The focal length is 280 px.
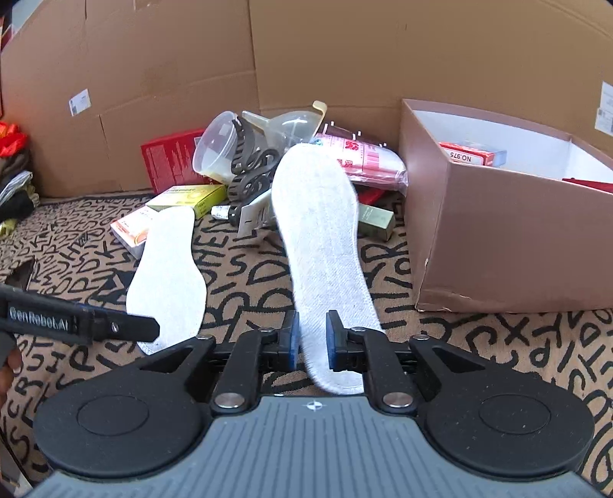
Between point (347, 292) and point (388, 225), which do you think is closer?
point (347, 292)

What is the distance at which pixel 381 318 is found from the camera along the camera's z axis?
20.5cm

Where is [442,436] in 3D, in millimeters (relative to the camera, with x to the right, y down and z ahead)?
(25, 36, 42)

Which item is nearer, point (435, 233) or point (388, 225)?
point (435, 233)

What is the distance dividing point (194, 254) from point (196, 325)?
10.5cm

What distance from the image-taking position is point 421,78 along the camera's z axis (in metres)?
0.32

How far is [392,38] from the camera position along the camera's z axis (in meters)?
0.29

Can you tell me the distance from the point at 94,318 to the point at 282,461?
133 mm

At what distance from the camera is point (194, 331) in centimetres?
19.9

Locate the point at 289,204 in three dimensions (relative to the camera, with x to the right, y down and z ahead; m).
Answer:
(-0.016, -0.027, 0.179)

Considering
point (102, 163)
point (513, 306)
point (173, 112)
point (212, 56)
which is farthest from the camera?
point (102, 163)

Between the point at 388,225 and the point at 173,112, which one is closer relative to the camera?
the point at 388,225

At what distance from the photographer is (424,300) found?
0.20 meters

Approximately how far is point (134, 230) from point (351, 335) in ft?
1.06

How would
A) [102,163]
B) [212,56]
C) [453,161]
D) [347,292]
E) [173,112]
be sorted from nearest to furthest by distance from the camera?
[453,161] → [347,292] → [212,56] → [173,112] → [102,163]

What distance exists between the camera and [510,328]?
0.18 metres

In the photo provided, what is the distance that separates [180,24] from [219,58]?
0.324 ft

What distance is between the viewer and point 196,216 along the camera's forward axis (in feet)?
1.13

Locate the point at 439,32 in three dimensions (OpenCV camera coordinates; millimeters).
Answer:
(164, -282, 269)

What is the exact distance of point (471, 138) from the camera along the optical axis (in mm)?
342

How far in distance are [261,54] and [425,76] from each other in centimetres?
22.8

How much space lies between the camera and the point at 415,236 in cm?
23.2
